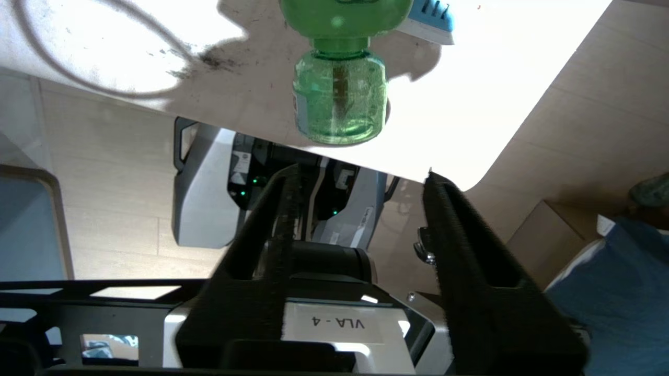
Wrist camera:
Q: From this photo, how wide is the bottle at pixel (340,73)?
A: approx. 0.041 m
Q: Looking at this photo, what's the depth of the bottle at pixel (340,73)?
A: approx. 0.139 m
